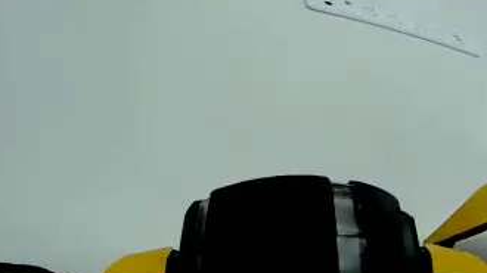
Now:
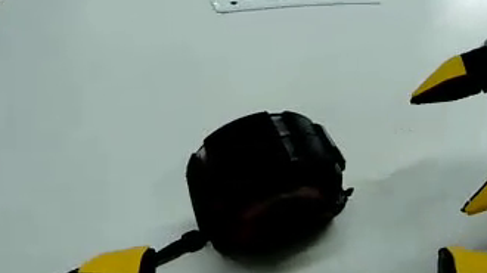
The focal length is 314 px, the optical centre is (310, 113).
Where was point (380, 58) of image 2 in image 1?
[464, 116]
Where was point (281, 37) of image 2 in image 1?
[366, 57]
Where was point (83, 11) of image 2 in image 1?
out of view
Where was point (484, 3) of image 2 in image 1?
out of view
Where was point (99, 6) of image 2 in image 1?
out of view
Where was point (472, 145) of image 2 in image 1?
out of view
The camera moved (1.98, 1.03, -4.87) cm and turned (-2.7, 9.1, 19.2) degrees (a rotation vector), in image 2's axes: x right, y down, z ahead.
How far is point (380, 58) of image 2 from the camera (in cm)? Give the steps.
Same point in image 1: (464, 116)
Lens distortion: too large to triangulate
Estimated depth ≈ 38.7 cm
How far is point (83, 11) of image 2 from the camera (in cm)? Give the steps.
Same point in image 1: out of view, so can't triangulate
Estimated depth ≈ 36.6 cm
